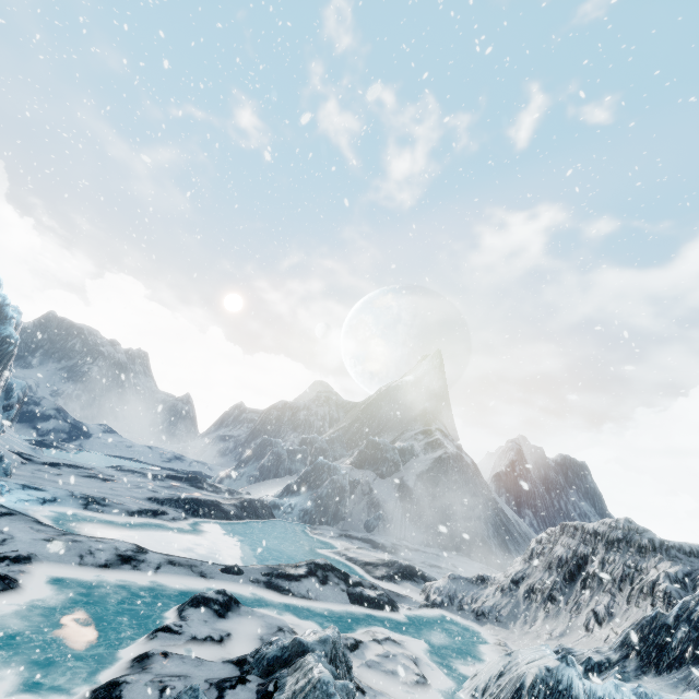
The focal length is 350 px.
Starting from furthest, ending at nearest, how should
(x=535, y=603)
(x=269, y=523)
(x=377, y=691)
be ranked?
1. (x=269, y=523)
2. (x=535, y=603)
3. (x=377, y=691)

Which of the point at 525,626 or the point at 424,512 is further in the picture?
the point at 424,512

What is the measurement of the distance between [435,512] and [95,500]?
29717mm

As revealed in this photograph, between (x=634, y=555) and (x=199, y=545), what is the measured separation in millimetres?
18559

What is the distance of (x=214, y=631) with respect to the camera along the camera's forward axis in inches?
315

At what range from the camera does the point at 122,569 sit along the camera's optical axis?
410 inches

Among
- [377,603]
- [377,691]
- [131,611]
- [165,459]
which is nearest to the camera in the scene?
[377,691]

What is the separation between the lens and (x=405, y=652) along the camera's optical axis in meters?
9.37

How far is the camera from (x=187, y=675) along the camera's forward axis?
5828 millimetres

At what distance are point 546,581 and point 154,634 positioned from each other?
1495 cm

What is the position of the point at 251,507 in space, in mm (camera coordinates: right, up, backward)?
(-7674, -12390, -27438)

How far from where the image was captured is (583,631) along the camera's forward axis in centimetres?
1238

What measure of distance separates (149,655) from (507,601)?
14183 millimetres

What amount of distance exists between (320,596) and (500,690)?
6.36 meters

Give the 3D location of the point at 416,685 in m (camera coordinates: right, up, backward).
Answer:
(1.54, -7.70, -8.02)

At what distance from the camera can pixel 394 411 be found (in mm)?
61906

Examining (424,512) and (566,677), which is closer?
(566,677)

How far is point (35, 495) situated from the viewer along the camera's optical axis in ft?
52.5

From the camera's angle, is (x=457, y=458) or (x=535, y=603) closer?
(x=535, y=603)

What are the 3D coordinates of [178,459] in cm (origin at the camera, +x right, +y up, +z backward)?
(-3090, -1984, -6319)

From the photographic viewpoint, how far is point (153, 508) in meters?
19.3

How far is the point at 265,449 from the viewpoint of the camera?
160 feet

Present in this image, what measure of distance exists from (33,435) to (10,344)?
98.0ft
